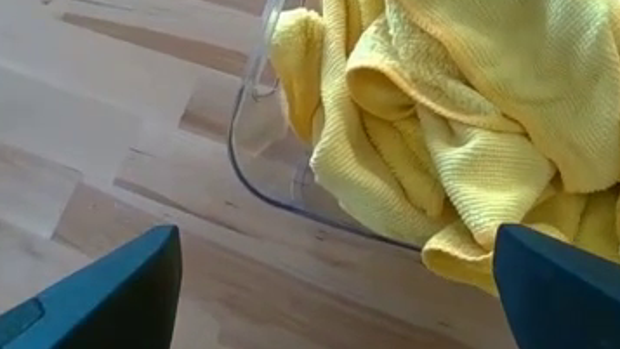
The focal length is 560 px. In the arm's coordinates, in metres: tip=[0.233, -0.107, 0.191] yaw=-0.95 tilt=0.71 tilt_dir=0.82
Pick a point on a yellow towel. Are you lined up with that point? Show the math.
Yellow towel: pixel (565, 84)
Going straight down, the gripper lands at: (373, 310)
Error right in the image: about 0.078 m
Error up in the image: about 0.075 m
Image right, in the arm's axes = (cos(yaw), sin(yaw)) = (cos(-0.95), sin(-0.95)) = (0.582, -0.813)
Image up, in the arm's axes = (-sin(yaw), cos(yaw)) = (0.813, 0.582)
Move = error right * image right + error up * image up = 0.078 * (0.582, -0.813) + 0.075 * (0.813, 0.582) = (0.106, -0.020) m
Goal = tip + move = (0.233, -0.107) + (0.106, -0.020) = (0.339, -0.127) m
Length of the move = sqrt(0.106^2 + (-0.020)^2) = 0.108 m
Lined up (within 0.02 m)? 0.108 >= 0.02, so no
